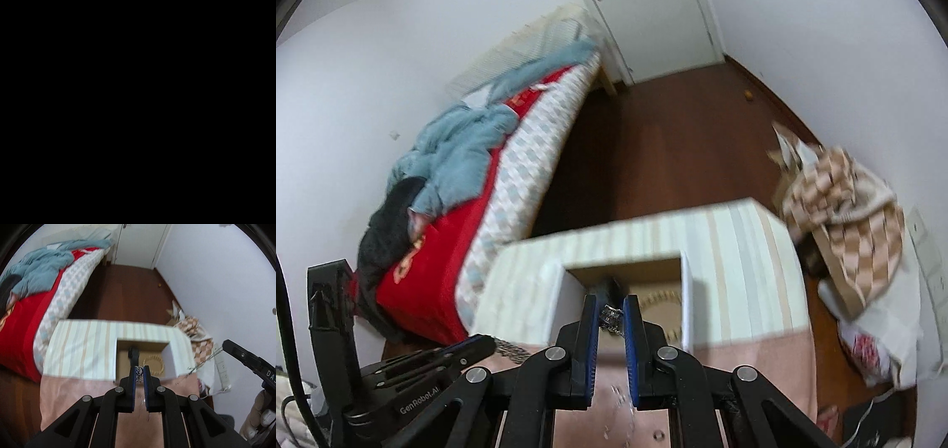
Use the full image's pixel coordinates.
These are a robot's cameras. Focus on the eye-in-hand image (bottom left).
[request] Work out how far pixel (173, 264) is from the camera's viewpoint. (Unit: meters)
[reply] Approximately 1.274 m
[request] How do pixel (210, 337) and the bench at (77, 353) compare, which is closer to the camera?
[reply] The bench at (77, 353)
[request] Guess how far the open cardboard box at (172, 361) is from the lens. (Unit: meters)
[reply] Approximately 0.310 m
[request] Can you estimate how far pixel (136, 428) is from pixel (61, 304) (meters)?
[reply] Approximately 0.576 m
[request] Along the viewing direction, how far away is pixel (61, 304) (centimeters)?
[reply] Approximately 37.7 cm
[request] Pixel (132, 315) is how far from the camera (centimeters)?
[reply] Approximately 106.7 cm
